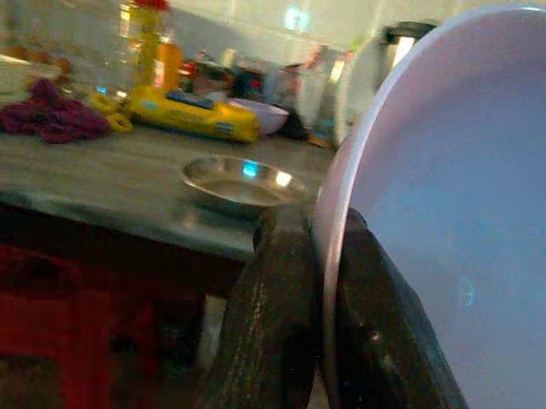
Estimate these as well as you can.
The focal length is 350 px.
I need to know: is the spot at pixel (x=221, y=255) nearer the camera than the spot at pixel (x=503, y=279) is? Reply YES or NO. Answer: NO.
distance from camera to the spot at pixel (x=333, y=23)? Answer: 861 mm.
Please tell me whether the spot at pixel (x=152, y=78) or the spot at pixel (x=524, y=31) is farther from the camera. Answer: The spot at pixel (x=152, y=78).
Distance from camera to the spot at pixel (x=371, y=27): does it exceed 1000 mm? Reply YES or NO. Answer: NO.
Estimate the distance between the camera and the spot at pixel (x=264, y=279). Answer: 60 mm.
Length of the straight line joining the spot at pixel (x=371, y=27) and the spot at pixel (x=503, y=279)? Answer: 871 mm.
